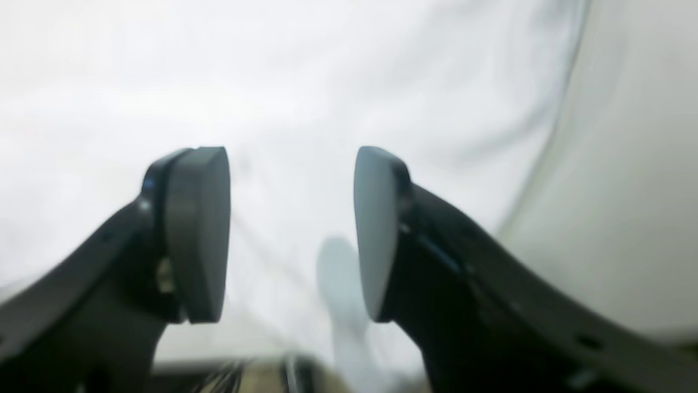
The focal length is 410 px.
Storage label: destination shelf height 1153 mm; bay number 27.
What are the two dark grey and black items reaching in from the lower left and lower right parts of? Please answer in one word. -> Gripper
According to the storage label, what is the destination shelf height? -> 1153 mm
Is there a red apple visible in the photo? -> No, there is no red apple visible in the photo.
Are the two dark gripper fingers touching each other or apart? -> The two gripper fingers are apart.
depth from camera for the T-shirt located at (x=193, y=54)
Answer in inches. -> 10.7
